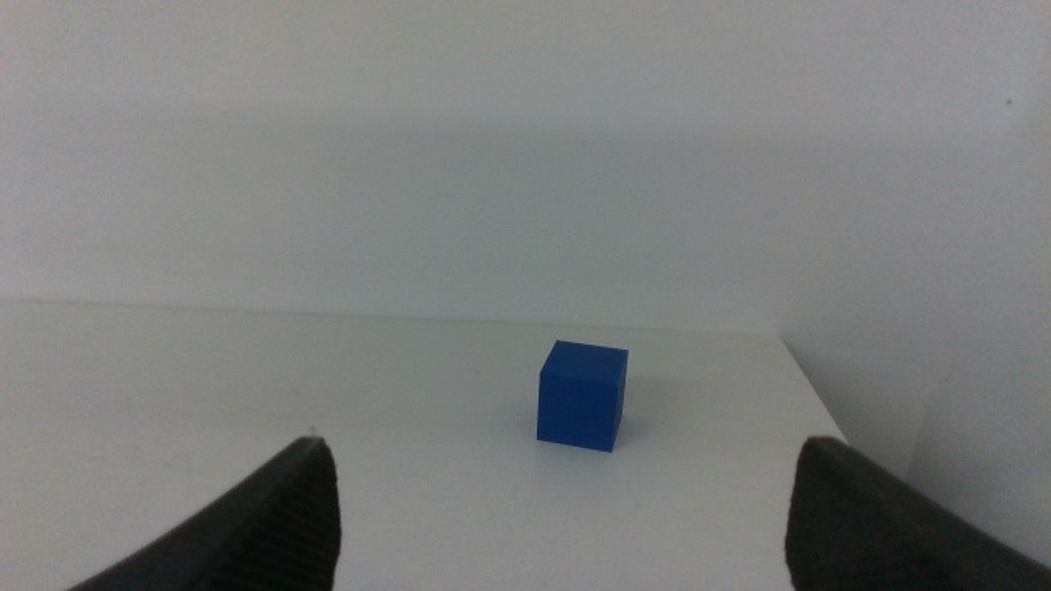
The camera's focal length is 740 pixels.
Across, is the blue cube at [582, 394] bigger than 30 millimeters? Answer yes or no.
Yes

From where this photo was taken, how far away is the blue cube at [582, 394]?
I'd estimate 0.460 meters.

